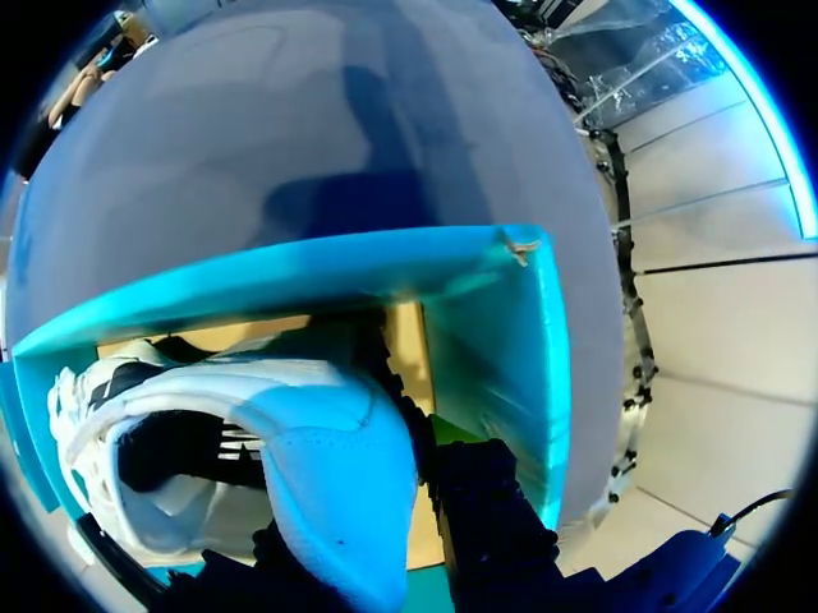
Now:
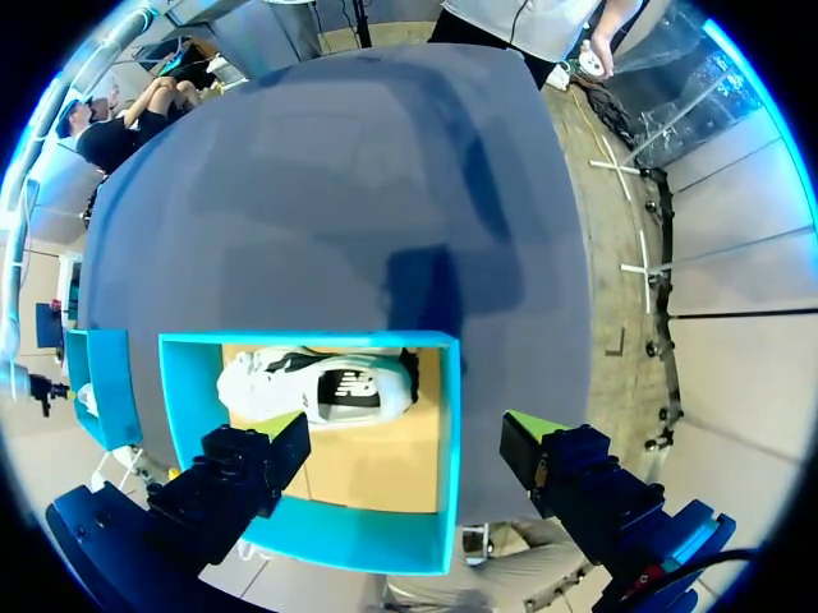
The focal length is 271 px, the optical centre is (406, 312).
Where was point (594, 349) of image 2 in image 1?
hidden
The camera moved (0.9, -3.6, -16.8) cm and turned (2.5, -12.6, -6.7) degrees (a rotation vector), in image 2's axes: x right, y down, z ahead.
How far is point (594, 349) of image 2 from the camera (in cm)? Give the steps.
Match in image 1: hidden, so can't triangulate
Estimated depth ≈ 108.9 cm
